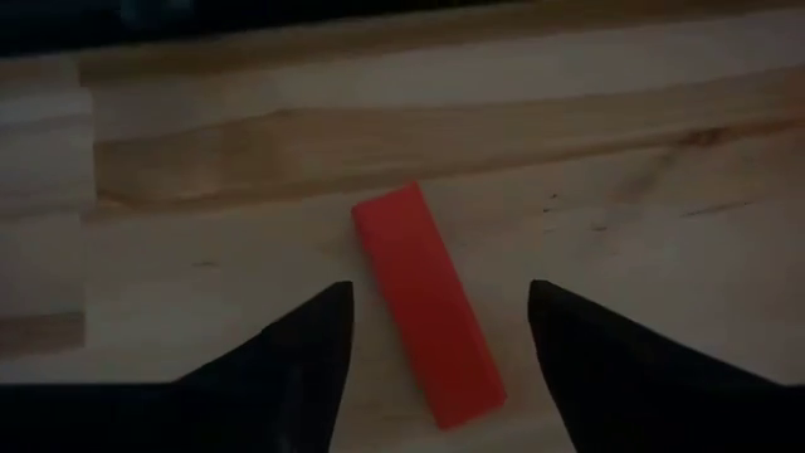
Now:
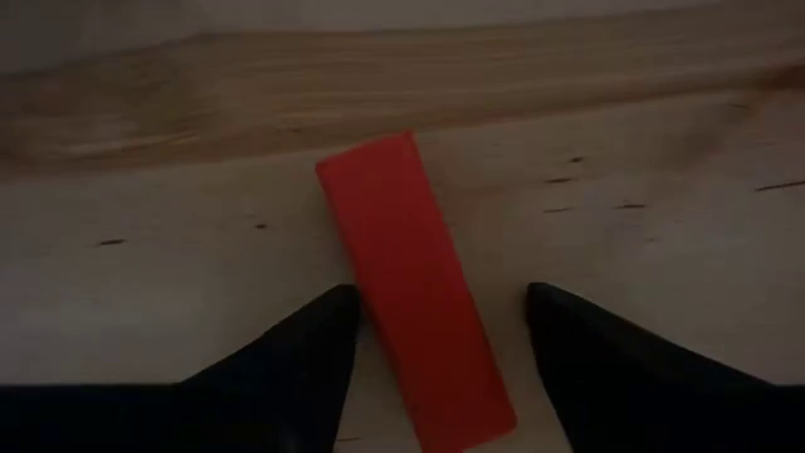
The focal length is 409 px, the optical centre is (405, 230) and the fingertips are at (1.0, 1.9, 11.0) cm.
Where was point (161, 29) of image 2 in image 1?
[250, 109]
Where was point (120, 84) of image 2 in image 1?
[216, 147]
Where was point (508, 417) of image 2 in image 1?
[500, 392]
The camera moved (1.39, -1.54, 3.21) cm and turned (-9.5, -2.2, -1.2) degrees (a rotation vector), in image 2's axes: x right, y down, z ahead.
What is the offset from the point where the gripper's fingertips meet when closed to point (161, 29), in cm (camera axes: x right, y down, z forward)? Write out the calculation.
Match in image 1: (250, 109)
Lens distortion: small
Corrected for the turn = (250, 109) rotated by (9.5, 2.2, 1.2) degrees = (262, 30)
Parallax in x = 262 - 161 = 101 px
Pixels from centre = 262 - 405 = -143 px
Depth = (focal length × move right - pixels from centre × move ahead) / parallax = (409 × 1.39 - (-143) × 3.21) / 101 = (568.51 - (-459.03)) / 101 = 1027.54 / 101 = 10.2 cm
Right of the camera = (x - centre x) × depth / focal length = (161 - 405) × 10.2 / 409 = -6.1 cm
Down from the camera = (y - centre y) × depth / focal length = (29 - 230) × 10.2 / 409 = -5.0 cm
From the fingertips = (right, down, depth) - fingertips = (-6.1, -5.0, 10.2) - (1.0, 1.9, 11.0) = (-7.1, -6.9, -0.8) cm
Between the fingers? no
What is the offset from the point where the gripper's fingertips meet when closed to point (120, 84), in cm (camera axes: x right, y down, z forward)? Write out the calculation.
Match in image 1: (216, 147)
Lens distortion: small
Corrected for the turn = (216, 147) rotated by (9.5, 2.2, 1.2) degrees = (228, 71)
Parallax in x = 228 - 120 = 108 px
Pixels from centre = 228 - 405 = -177 px
Depth = (focal length × move right - pixels from centre × move ahead) / parallax = (409 × 1.39 - (-177) × 3.21) / 108 = (568.51 - (-568.17)) / 108 = 1136.68 / 108 = 10.5 cm
Right of the camera = (x - centre x) × depth / focal length = (120 - 405) × 10.5 / 409 = -7.3 cm
Down from the camera = (y - centre y) × depth / focal length = (84 - 230) × 10.5 / 409 = -3.7 cm
From the fingertips = (right, down, depth) - fingertips = (-7.3, -3.7, 10.5) - (1.0, 1.9, 11.0) = (-8.3, -5.6, -0.5) cm
Between the fingers? no
